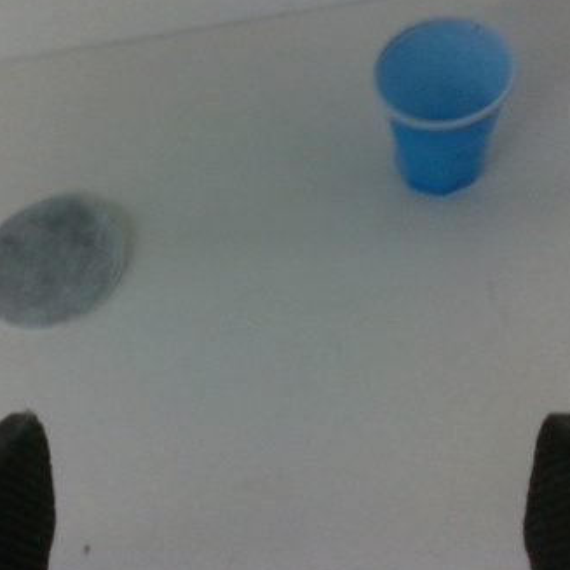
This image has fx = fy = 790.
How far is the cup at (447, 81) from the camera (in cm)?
42.7
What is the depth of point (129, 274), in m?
0.47
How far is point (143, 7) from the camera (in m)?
0.54
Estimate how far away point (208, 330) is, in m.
0.44
